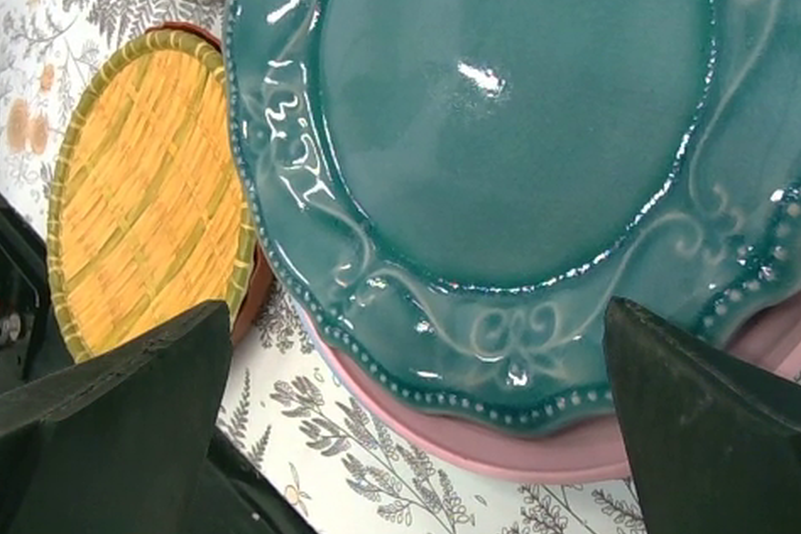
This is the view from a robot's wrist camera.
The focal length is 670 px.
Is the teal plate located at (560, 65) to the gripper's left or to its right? right
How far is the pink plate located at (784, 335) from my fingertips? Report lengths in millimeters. approximately 78 mm
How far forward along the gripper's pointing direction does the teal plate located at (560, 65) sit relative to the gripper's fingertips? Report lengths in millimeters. approximately 63 mm
